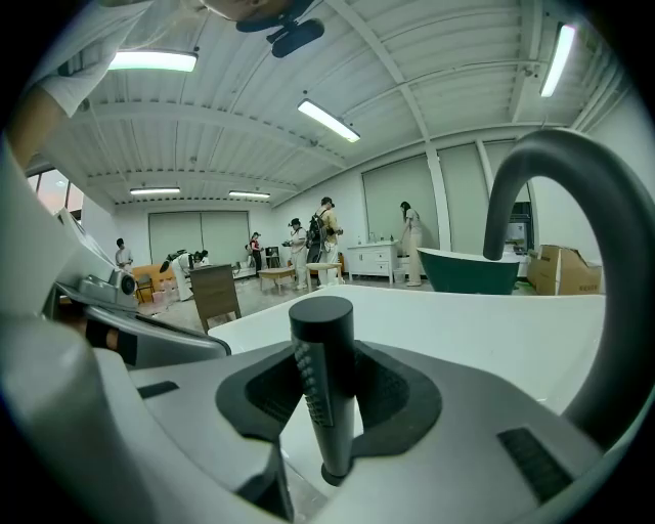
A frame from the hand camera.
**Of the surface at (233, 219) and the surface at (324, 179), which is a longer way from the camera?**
surface at (233, 219)

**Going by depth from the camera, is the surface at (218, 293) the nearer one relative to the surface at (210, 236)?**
Yes.

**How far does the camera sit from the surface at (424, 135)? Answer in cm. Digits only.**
213

